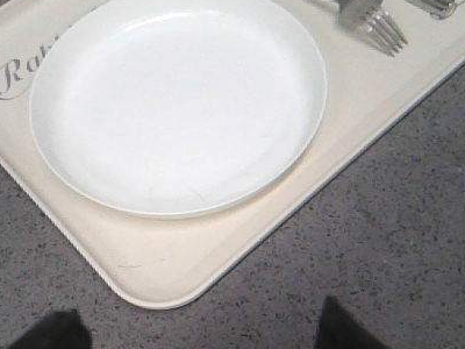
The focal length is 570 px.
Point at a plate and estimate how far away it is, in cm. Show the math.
Position in the image: (178, 99)
Endpoints: (30, 100), (324, 100)
Apparent span = 324 − 30 = 294 px
Physical span ≈ 18.2 cm
Distance from the camera = focal length × physical span / apparent span = 570 × 18.2 / 294 = 35.3 cm
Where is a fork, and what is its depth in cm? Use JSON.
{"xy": [360, 12], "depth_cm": 37.9}
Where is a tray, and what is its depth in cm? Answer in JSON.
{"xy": [159, 262], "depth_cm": 31.7}
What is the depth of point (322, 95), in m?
0.345
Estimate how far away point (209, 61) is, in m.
0.383
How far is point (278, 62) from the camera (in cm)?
37.5
